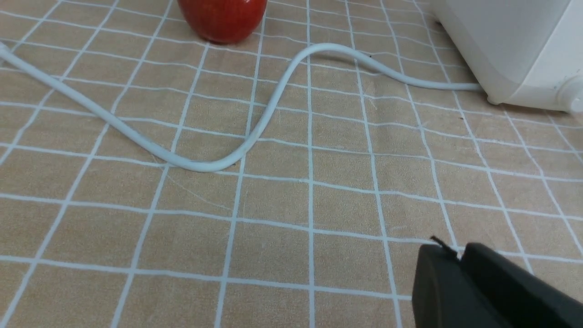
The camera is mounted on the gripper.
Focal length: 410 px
[request] What depth would a depth sensor at the camera report for the surface at (462, 148)?
[reply] 33.8cm
[request] Is the light coffee tablecloth at (273, 228) further away from the camera than the surface at (219, 62)? (Y/N)
[reply] N
[request] Looking at this photo, would you say the surface at (72, 238) is nearer to the camera than the surface at (548, 55)? (Y/N)
[reply] Y
[request] Tell me the distance from the viewpoint to the surface at (351, 247).
[reply] 23.9cm
[request] Which is closer to the camera if you compare the surface at (285, 64) and the surface at (37, 282)?
[reply] the surface at (37, 282)
